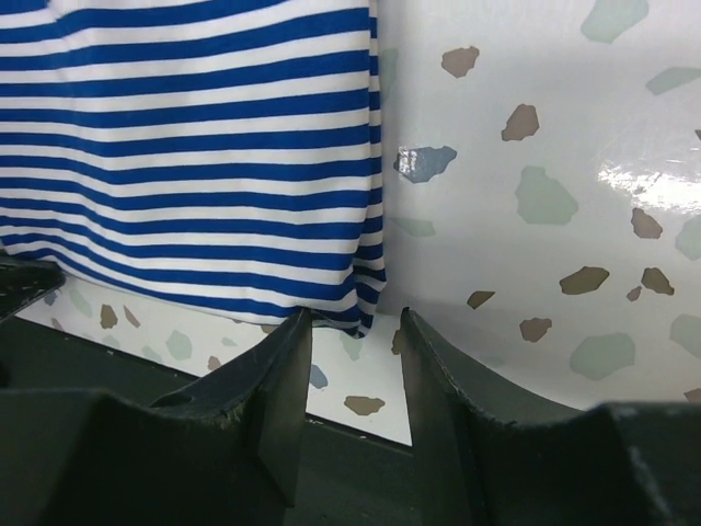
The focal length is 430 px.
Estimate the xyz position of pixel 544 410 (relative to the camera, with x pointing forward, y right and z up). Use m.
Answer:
(0.039, 0.017, -0.013)

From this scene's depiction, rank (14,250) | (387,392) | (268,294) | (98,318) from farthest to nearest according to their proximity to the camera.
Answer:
(98,318) > (14,250) > (387,392) > (268,294)

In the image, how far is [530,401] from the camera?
0.07m

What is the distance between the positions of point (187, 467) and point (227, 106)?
0.12m

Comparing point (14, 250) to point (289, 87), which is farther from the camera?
point (14, 250)

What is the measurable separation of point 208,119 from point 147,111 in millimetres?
24

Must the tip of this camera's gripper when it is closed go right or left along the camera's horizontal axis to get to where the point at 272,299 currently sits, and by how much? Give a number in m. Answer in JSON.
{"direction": "left", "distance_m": 0.030}

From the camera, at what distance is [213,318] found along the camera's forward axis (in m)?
0.20

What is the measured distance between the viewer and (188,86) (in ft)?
0.46

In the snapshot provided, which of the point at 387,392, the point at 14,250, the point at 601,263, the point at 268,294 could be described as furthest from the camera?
the point at 14,250

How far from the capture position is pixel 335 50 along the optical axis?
0.12m

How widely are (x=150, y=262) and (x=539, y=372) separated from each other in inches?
6.11

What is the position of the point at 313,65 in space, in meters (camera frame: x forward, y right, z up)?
(0.122, -0.013, 0.058)

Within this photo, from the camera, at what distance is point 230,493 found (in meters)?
0.06

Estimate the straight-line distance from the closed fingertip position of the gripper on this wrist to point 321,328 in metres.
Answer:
0.04

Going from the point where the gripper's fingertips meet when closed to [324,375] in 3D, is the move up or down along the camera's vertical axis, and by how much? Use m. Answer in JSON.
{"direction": "down", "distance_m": 0.029}

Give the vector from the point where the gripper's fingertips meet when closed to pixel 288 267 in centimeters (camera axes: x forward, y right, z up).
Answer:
(0.1, -2.3, 1.9)

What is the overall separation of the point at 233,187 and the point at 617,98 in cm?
11.7

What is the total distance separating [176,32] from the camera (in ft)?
0.44

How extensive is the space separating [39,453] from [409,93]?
0.12 meters

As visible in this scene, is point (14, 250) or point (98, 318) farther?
point (98, 318)

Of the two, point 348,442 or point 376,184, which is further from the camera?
point 348,442

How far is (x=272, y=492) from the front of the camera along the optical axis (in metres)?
0.08

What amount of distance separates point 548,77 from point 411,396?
94 mm

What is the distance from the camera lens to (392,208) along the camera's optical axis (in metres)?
0.14

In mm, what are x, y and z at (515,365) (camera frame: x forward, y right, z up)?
(152, 55, -34)

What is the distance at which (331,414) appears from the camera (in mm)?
200
